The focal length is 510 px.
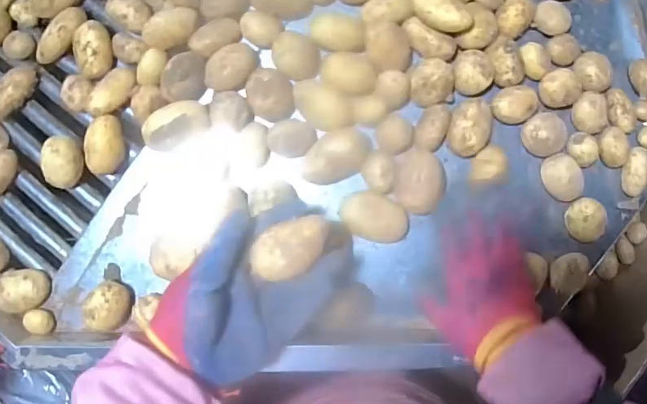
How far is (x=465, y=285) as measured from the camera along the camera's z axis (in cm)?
41.2

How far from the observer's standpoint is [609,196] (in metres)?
0.494

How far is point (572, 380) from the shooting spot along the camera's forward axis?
1.036ft

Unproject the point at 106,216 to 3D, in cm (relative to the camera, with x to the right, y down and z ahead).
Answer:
(-21.1, 0.5, 46.3)

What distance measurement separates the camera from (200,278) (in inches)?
12.99

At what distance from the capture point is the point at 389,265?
1.601ft

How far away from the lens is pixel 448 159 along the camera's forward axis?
49.1cm

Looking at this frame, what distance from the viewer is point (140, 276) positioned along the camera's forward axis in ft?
1.541

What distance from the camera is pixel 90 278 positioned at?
18.34 inches

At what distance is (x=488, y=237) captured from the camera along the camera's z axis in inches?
16.74
